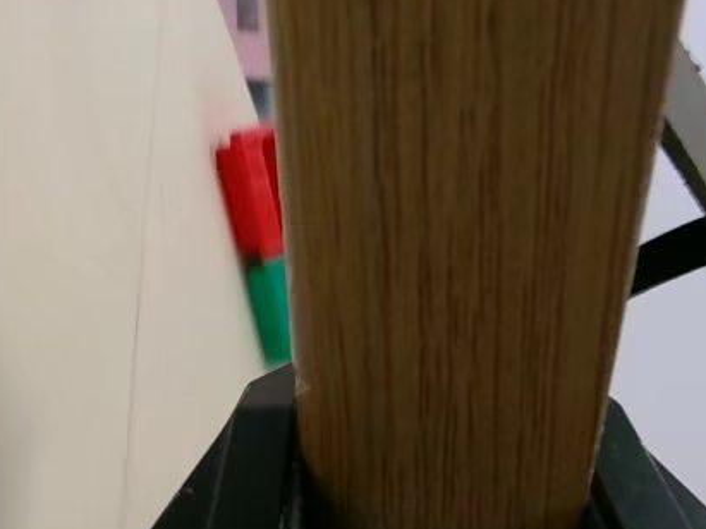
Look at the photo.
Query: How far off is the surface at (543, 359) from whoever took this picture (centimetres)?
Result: around 5.8 cm
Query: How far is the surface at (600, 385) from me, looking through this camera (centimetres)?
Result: around 6.0 cm
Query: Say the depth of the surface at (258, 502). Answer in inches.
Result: around 2.4 in
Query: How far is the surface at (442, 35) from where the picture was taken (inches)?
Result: around 2.1 in
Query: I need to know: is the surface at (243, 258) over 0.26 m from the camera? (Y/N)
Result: Y
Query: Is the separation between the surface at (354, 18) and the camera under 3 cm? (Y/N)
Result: N
